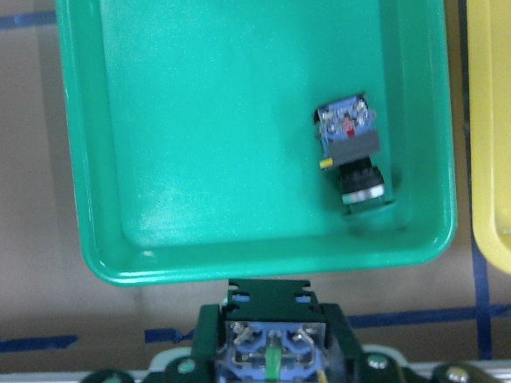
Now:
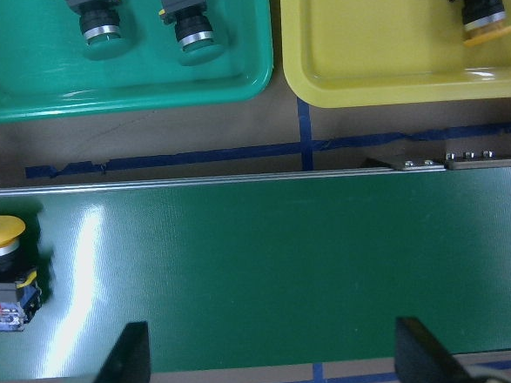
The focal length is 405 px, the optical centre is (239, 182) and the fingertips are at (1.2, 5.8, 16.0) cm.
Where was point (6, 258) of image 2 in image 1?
out of view
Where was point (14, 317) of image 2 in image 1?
out of view
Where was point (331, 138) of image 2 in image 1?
out of view
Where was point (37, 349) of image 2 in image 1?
out of view
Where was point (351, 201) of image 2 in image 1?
out of view
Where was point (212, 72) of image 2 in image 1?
[373, 225]
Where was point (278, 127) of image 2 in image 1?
[449, 288]
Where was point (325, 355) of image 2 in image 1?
out of view
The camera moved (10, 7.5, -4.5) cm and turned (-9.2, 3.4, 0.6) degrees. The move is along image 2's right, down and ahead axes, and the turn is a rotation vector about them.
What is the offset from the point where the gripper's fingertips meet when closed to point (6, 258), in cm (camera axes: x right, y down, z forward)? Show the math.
Match in image 1: out of view, so can't triangulate
Depth ≈ 28.3 cm
Right of the camera = (x − centre x) × depth ÷ focal length = (6 − 239) × 28.3 ÷ 405 = -16.3 cm
Down from the camera = (y − centre y) × depth ÷ focal length = (258 − 182) × 28.3 ÷ 405 = 5.3 cm
From the fingertips = (right, down, depth) − fingertips = (-16.3, 5.3, 28.3) − (1.2, 5.8, 16.0) = (-17.5, -0.5, 12.3) cm
Would closing now pinch that exact spot? no
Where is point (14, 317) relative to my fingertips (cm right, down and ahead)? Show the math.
Match in image 1: out of view, so can't triangulate
Depth ≈ 28.8 cm
Right of the camera = (x − centre x) × depth ÷ focal length = (14 − 239) × 28.8 ÷ 405 = -16.0 cm
Down from the camera = (y − centre y) × depth ÷ focal length = (317 − 182) × 28.8 ÷ 405 = 9.6 cm
From the fingertips = (right, down, depth) − fingertips = (-16.0, 9.6, 28.8) − (1.2, 5.8, 16.0) = (-17.2, 3.8, 12.8) cm
Would closing now pinch that exact spot? no
